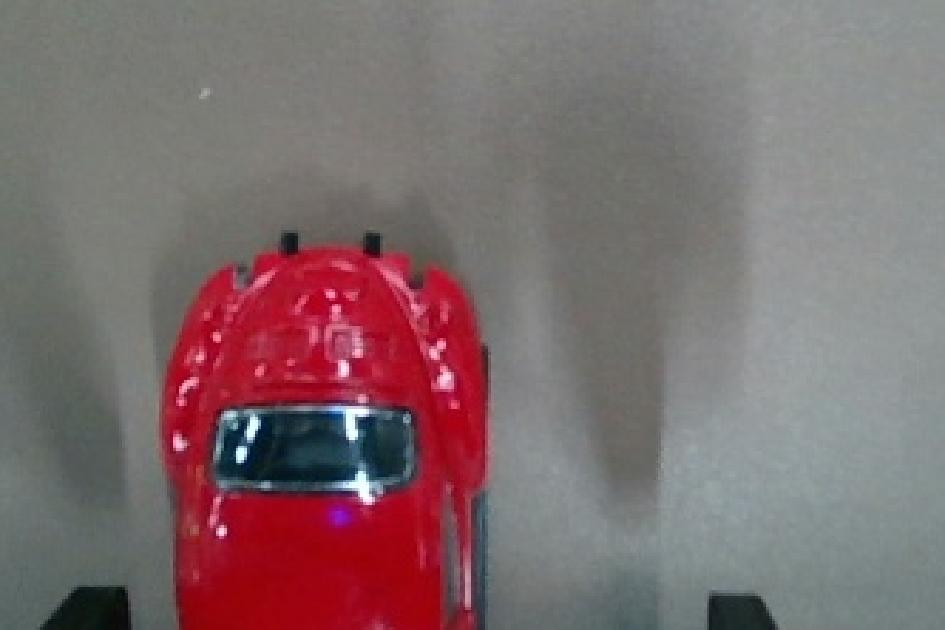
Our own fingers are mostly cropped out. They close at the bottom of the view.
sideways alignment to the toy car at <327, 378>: Left: 0.4 in
